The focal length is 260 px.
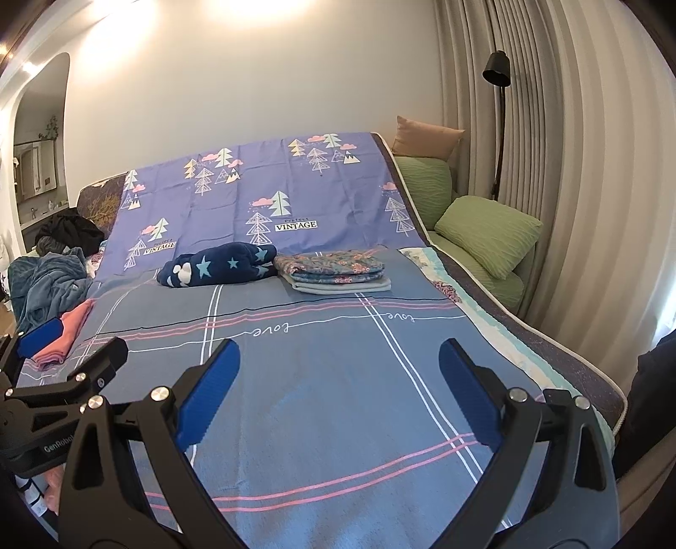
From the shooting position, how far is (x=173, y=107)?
110.2 centimetres

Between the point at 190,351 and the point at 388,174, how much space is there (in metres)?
1.181

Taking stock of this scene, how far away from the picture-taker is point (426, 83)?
1324 millimetres

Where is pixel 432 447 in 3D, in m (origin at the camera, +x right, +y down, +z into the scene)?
(0.107, 0.203, 0.228)

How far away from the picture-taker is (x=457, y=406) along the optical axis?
0.946ft

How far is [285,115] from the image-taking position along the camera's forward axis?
128.1 centimetres

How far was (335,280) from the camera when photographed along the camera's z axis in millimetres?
552

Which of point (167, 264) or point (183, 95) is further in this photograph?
point (183, 95)

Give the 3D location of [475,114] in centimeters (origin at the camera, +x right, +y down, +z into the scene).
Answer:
(77.0, -86.3, 111.6)

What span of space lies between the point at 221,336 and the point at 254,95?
4.565 ft

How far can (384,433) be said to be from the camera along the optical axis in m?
0.250

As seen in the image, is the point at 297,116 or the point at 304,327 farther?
the point at 297,116

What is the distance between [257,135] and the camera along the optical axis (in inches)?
50.83

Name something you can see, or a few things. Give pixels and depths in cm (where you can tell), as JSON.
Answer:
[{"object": "folded pink garment", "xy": [66, 336]}, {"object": "sheet", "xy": [338, 443], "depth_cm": 23.8}]

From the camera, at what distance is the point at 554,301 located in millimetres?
866

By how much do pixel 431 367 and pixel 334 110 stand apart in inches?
57.09

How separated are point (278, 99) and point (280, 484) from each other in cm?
160.4
